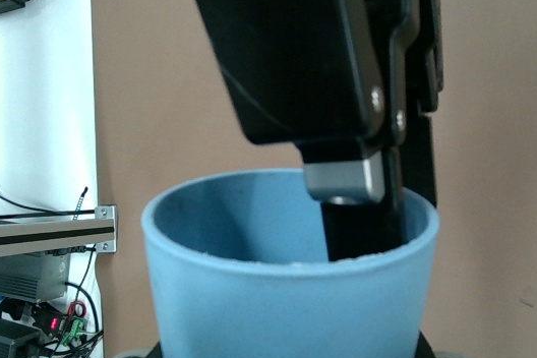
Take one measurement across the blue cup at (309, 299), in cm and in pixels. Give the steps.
Physical span ≈ 6.6 cm
Opposite edges: (154, 299), (425, 299)
Span in pixels = 425 - 154 = 271 px
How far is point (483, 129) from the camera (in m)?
0.545
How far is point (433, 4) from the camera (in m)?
0.133
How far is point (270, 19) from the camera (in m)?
0.081
